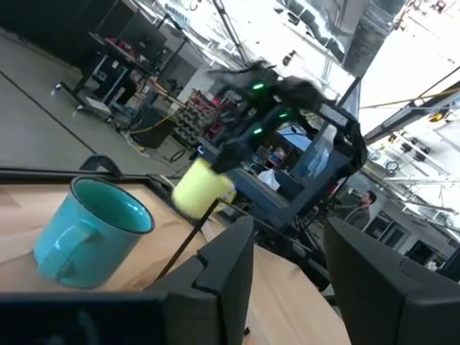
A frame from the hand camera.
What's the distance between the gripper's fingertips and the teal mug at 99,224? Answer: 11.3 inches.
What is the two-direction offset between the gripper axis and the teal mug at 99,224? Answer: Left: 7.3 inches, then down: 4.2 inches.
